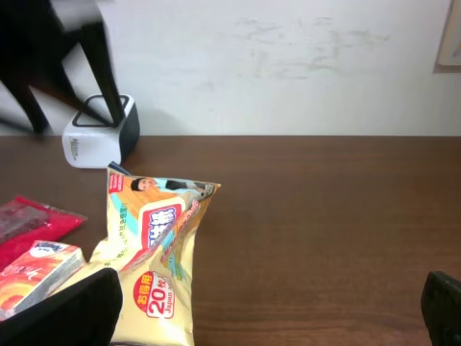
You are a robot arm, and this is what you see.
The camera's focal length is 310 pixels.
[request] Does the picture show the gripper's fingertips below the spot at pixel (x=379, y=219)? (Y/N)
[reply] Y.
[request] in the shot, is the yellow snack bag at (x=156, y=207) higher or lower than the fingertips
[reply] Higher.
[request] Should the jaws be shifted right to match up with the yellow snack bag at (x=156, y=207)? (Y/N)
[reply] N.
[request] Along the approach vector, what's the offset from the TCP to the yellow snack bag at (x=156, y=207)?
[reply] 8.5 inches.
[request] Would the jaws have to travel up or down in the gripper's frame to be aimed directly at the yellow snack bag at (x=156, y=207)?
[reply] Down.
